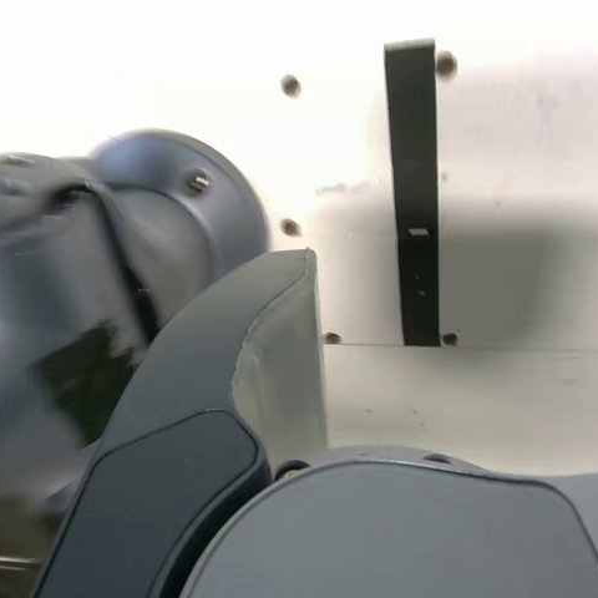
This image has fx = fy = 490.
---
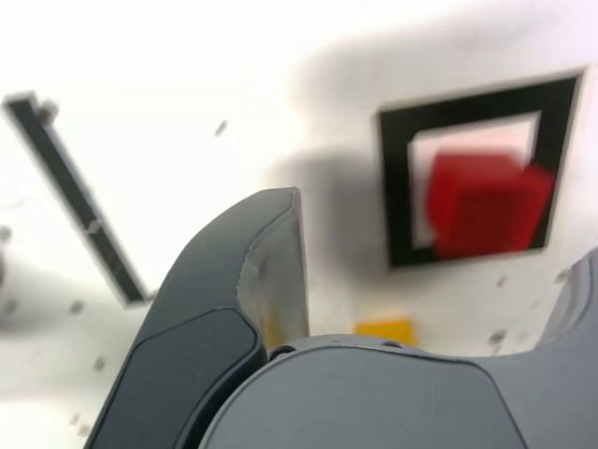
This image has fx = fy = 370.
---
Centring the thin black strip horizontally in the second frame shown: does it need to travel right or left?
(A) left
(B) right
(B)

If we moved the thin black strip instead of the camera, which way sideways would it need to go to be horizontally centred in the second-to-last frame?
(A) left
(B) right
(A)

